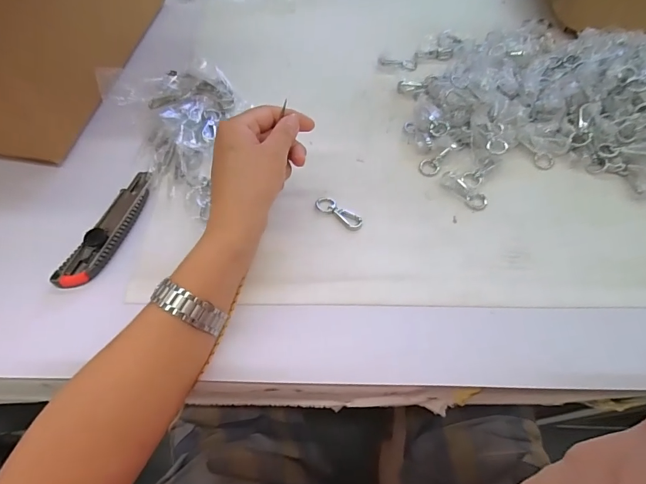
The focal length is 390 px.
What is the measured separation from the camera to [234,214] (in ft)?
1.071

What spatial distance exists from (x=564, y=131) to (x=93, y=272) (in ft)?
1.826

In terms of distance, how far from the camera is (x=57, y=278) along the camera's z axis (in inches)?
14.91

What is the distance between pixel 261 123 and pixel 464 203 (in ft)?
0.789

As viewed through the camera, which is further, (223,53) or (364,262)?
(223,53)

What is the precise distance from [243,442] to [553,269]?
1.287 ft

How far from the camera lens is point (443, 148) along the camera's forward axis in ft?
1.510

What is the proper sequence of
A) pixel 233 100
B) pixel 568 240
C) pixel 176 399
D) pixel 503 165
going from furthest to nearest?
pixel 233 100, pixel 503 165, pixel 568 240, pixel 176 399

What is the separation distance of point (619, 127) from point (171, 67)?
1.887 ft

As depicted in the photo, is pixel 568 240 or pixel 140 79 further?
pixel 140 79

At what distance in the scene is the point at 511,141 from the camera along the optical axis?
47.4 centimetres

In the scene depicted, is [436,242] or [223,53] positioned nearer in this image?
[436,242]

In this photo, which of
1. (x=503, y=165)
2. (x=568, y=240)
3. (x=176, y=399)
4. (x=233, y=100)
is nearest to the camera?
(x=176, y=399)

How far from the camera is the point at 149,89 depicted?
51.8 cm

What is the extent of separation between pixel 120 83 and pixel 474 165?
462 mm

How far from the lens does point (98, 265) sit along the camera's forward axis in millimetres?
388

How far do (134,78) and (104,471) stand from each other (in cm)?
46.2

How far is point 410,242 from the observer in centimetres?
41.7

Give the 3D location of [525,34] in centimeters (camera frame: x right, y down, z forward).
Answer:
(30.1, -30.8, 57.7)

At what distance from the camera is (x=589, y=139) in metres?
0.462

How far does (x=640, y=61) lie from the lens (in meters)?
0.470

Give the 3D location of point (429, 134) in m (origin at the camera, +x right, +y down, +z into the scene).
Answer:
(0.131, -0.132, 0.477)

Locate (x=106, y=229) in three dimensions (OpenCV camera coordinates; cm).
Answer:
(-22.8, -1.3, 40.8)
